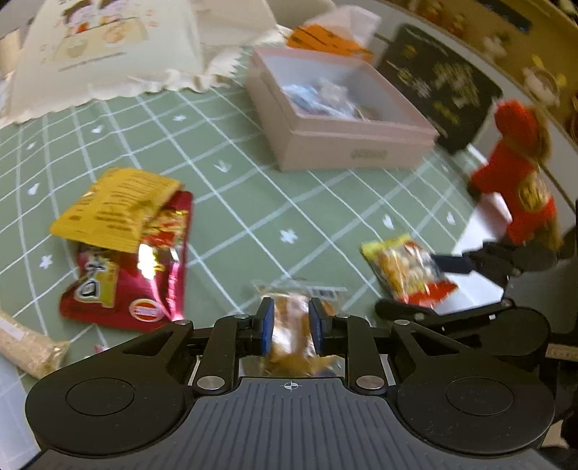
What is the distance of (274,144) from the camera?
27.5 centimetres

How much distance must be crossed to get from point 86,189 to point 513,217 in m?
0.535

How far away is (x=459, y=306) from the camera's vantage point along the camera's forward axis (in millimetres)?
231

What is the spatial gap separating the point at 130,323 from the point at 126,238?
2.23 inches

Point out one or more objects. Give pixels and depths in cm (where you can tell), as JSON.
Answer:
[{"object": "clear-wrapped bread bun", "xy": [290, 325]}, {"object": "red snack bag", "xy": [133, 267], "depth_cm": 16.6}, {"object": "red plush toy", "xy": [516, 180], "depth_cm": 27.9}]

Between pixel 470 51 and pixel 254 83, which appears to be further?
pixel 470 51

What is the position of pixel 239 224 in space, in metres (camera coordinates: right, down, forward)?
(-0.042, -0.012, 0.226)

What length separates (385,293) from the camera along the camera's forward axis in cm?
21.9

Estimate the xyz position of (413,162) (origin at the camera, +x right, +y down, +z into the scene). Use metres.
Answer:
(0.165, -0.100, 0.321)

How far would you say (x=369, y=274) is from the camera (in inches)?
8.90

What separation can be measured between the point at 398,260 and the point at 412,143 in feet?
0.502

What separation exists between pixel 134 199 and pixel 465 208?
0.390m

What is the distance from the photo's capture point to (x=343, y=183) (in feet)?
0.922

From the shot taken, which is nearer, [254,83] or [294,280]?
[294,280]

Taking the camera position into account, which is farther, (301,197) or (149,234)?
(301,197)

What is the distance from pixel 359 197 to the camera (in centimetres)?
27.5

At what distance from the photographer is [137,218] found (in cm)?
16.9

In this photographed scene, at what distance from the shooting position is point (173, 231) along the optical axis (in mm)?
202
